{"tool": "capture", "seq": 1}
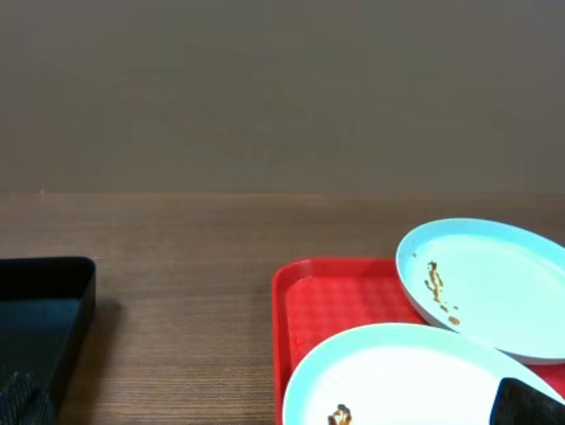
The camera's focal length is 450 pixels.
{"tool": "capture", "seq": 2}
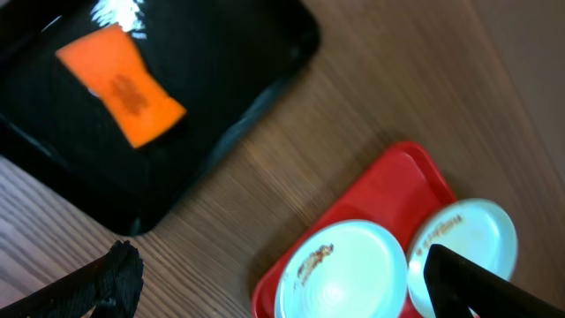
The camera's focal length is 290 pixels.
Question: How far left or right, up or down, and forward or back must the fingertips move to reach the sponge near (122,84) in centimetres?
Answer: About 13.3 centimeters left, 2.5 centimeters up and 16.9 centimeters forward.

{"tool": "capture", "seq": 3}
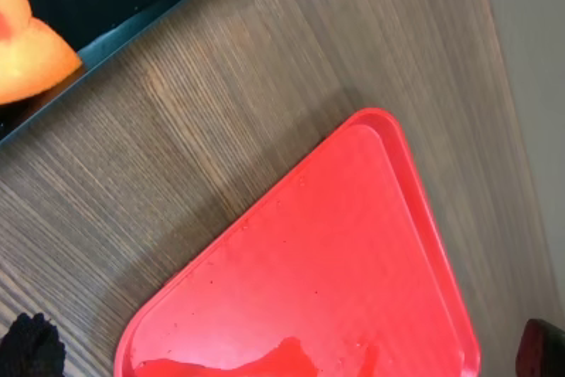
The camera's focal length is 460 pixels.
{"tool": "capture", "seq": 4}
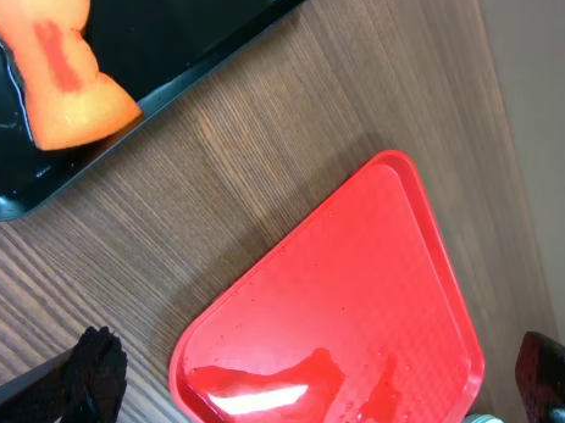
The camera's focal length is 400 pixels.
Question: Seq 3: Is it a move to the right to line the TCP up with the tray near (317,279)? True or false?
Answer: True

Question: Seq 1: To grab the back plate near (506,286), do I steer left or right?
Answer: From what I can see, right.

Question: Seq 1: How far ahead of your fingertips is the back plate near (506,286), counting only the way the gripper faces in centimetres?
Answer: 28.7 centimeters ahead.

